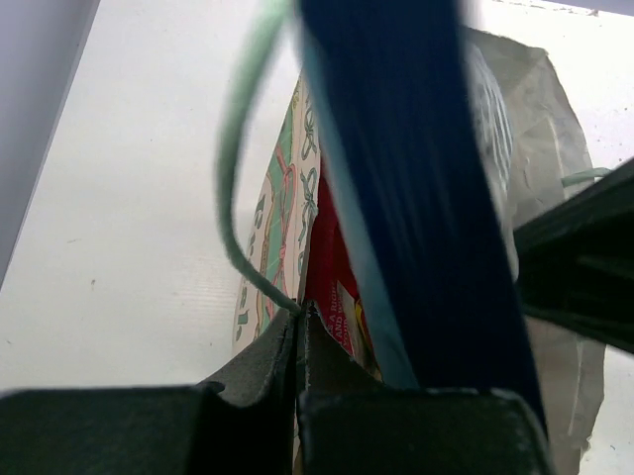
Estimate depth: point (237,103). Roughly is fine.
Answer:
about 45 cm
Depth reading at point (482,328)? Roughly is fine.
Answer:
about 10 cm
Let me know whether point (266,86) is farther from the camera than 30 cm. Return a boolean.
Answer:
true
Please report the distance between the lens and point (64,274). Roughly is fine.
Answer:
about 38 cm
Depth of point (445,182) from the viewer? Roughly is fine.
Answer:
about 10 cm
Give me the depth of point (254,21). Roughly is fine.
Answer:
about 48 cm
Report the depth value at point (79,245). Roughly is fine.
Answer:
about 38 cm
